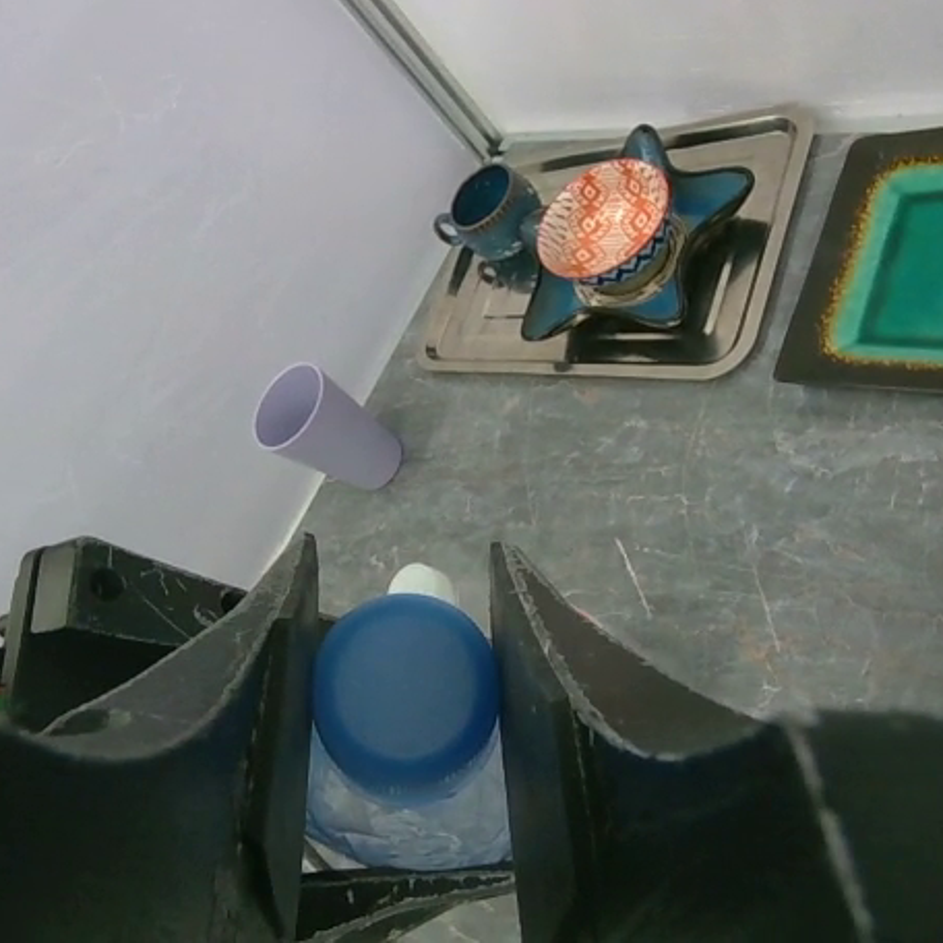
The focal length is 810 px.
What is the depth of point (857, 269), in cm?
56.0
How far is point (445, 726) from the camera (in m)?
0.12
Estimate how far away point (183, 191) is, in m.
0.75
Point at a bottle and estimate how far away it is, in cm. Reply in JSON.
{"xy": [408, 788], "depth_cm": 11.5}
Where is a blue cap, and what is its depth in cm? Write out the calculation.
Position in the image: (404, 668)
Edges: (405, 594), (405, 797)
Span in pixels = 797 - 594 = 203 px
True span ~ 2.9 cm
Distance from the camera = focal length * true span / span in pixels = 810 * 2.9 / 203 = 11.6 cm
